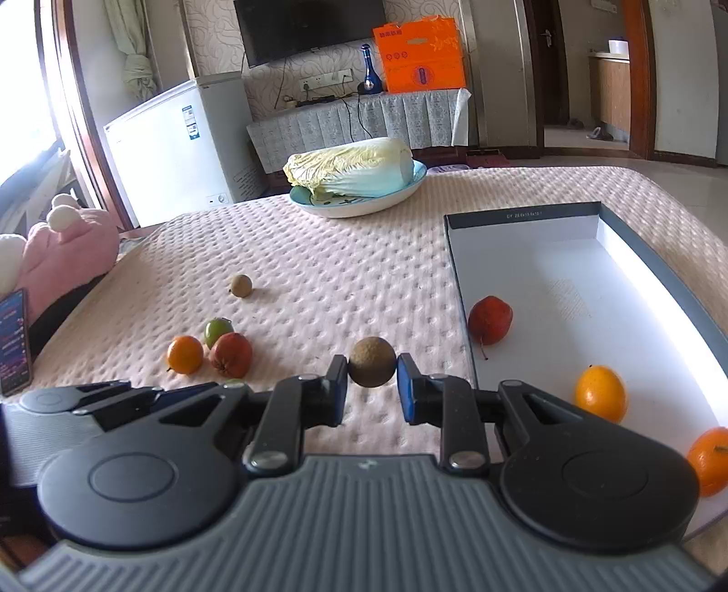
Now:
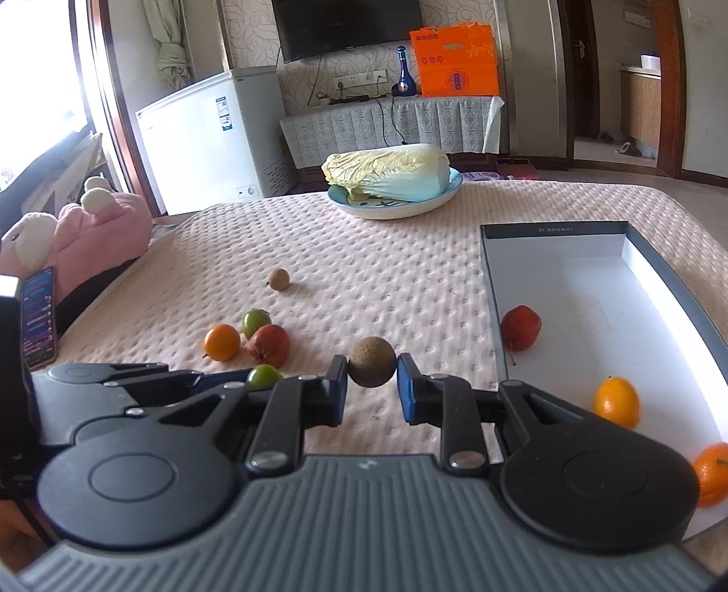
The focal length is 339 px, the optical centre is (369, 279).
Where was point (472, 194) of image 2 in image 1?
[437, 185]
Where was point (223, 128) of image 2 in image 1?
[190, 137]
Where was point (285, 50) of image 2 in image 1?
[250, 55]
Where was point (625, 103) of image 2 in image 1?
[594, 88]
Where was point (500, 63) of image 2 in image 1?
[465, 55]
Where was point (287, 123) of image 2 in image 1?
[254, 128]
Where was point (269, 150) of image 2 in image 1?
[237, 157]
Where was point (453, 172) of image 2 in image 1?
[417, 164]
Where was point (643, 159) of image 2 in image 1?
[614, 143]
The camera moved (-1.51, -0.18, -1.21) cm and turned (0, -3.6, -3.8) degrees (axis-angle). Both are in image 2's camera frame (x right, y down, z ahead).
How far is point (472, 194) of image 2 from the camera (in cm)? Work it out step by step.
Same point in image 1: (437, 185)
Lens distortion: small
Without the rotation = (437, 185) rotated by (0, 3.6, 3.8) degrees = (466, 189)
Disparity in x = 466 - 472 = -6 px, too small to triangulate
Estimated depth ≈ 48.5 cm
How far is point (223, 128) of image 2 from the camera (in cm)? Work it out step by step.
Same point in image 1: (190, 137)
Lens distortion: too large to triangulate
Estimated depth ≈ 160.4 cm
